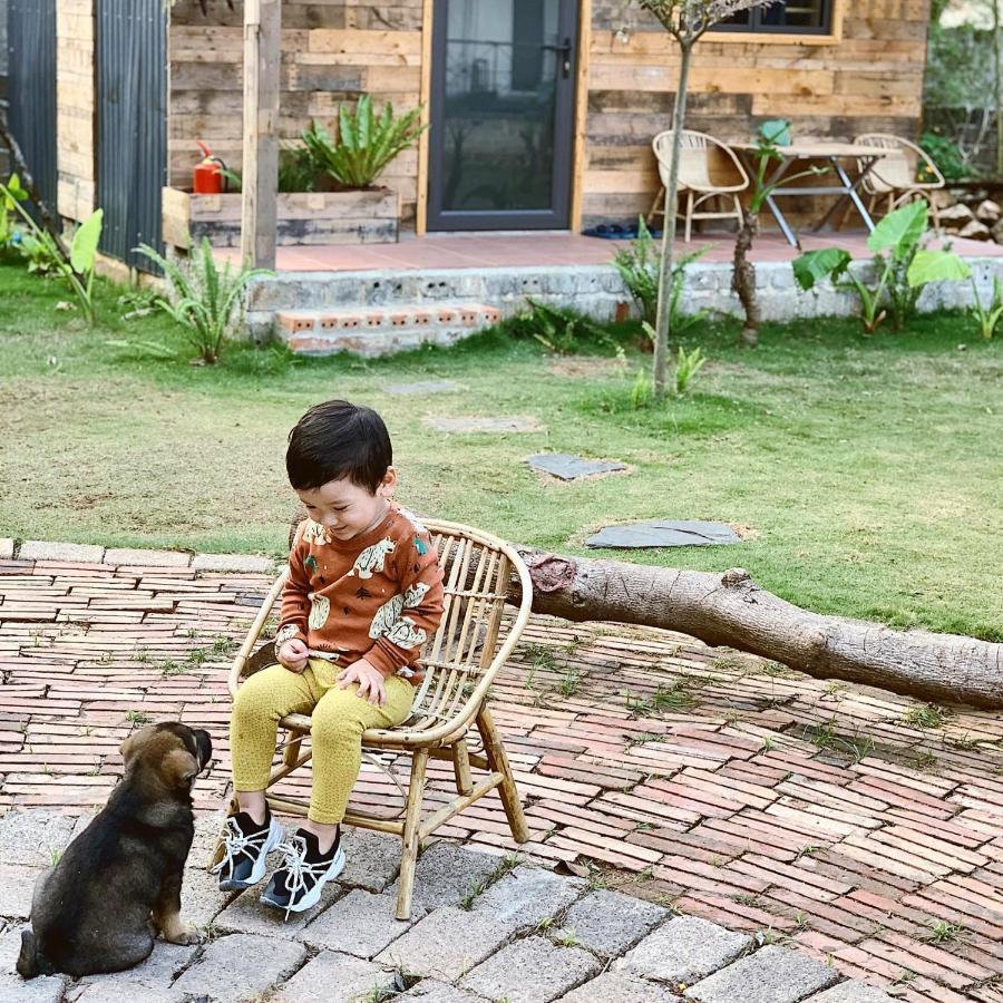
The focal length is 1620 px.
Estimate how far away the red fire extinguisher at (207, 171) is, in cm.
1107.0
